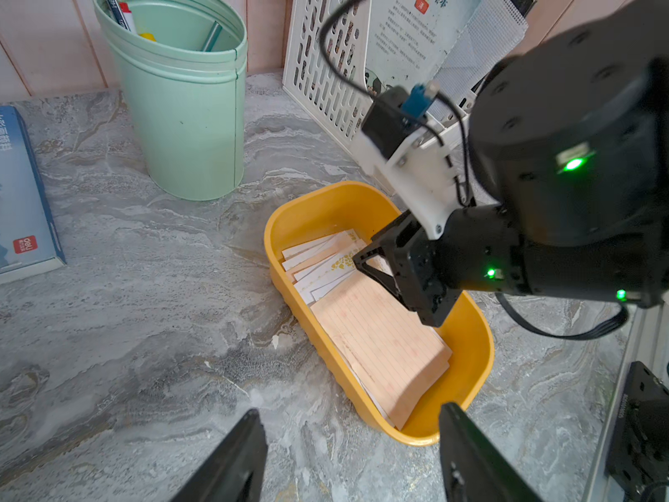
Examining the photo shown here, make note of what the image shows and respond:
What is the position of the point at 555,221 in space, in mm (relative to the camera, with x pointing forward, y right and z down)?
(106, 88, -11)

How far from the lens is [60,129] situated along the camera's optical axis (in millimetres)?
331

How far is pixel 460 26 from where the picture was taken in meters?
0.314

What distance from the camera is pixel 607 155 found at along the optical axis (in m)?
0.083

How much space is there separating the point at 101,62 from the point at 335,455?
501 mm

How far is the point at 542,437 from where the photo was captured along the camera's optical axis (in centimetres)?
30.8

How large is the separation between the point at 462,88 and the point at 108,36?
41.3 centimetres

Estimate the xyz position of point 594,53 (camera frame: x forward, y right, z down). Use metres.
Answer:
(0.090, 0.087, -0.062)

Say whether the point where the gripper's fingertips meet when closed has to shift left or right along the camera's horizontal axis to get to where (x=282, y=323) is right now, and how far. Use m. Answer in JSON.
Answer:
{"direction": "left", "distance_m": 0.059}

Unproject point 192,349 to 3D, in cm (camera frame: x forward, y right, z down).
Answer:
(25.9, -12.6, 8.3)

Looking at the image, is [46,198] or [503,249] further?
[46,198]

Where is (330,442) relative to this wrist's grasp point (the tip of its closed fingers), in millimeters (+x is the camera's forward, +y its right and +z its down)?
(157, -9, 110)

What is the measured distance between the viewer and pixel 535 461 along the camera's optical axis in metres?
0.292

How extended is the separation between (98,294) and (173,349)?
81 mm

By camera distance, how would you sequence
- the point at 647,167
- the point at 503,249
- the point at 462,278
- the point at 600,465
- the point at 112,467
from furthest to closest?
the point at 600,465, the point at 112,467, the point at 462,278, the point at 503,249, the point at 647,167

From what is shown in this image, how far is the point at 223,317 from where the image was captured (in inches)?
11.02

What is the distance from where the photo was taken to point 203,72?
0.736 ft

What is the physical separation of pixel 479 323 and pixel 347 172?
264 mm

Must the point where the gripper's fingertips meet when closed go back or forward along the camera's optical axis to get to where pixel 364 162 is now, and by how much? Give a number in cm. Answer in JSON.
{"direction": "forward", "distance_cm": 9.6}

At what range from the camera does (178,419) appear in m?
0.231

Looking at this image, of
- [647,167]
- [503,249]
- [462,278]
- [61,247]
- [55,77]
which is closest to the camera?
[647,167]

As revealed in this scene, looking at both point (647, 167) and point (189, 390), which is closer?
point (647, 167)

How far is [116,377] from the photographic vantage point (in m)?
0.235

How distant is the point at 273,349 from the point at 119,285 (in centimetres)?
15.0

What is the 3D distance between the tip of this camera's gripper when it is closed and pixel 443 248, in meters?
0.127

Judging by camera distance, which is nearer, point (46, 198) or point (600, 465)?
point (46, 198)

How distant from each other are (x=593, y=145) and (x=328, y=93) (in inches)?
15.47
